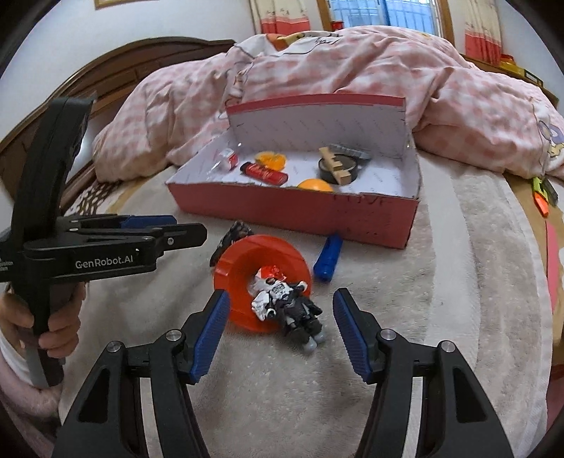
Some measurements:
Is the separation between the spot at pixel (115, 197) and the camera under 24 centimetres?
No.

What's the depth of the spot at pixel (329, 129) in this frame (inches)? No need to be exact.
Its depth is about 11 inches.

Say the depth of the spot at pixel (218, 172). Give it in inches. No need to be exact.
About 12 inches.

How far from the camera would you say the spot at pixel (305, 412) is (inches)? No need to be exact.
It's 4 inches away.

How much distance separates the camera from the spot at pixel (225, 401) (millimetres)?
Approximately 113 millimetres.

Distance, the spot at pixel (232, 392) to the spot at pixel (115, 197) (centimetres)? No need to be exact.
That's roughly 54 centimetres.

